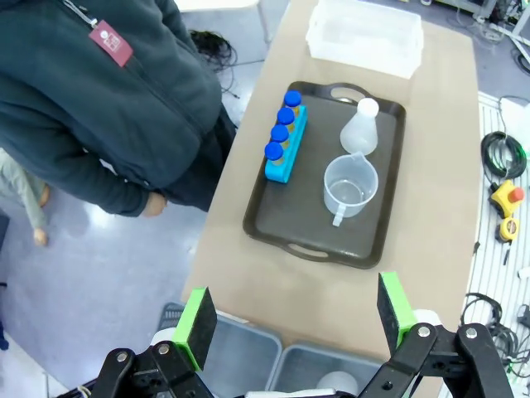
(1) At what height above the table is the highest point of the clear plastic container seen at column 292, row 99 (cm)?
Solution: approx. 11.8 centimeters
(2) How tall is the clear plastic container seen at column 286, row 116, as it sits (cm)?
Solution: approx. 11.7 centimeters
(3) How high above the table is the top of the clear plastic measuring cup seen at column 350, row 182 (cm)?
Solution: approx. 11.9 centimeters
